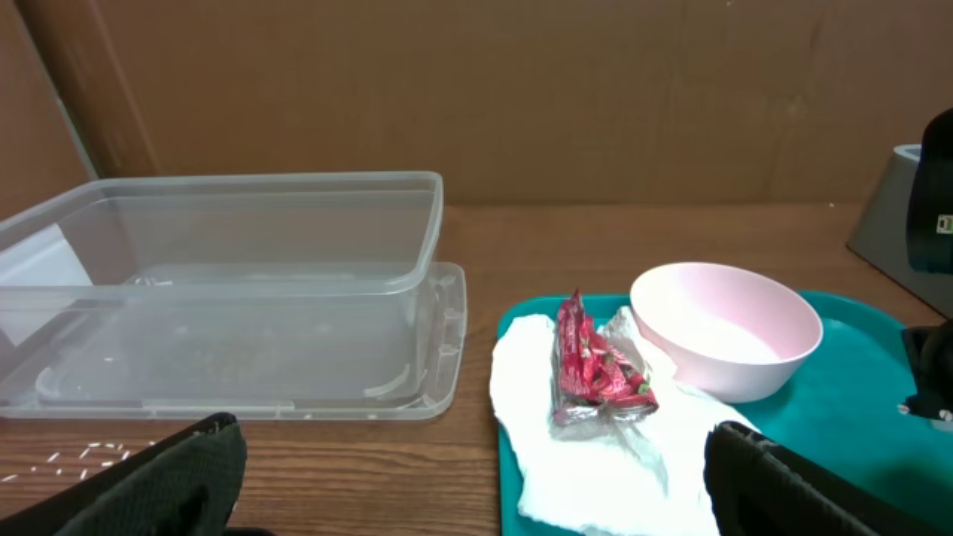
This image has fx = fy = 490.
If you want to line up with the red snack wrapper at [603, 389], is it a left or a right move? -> right
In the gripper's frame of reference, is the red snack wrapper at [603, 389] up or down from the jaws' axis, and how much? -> down 124 millimetres
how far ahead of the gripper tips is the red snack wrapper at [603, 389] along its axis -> approximately 164 millimetres
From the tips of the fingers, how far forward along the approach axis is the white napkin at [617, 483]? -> approximately 109 millimetres
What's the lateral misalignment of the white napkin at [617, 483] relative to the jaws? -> right 74 millimetres
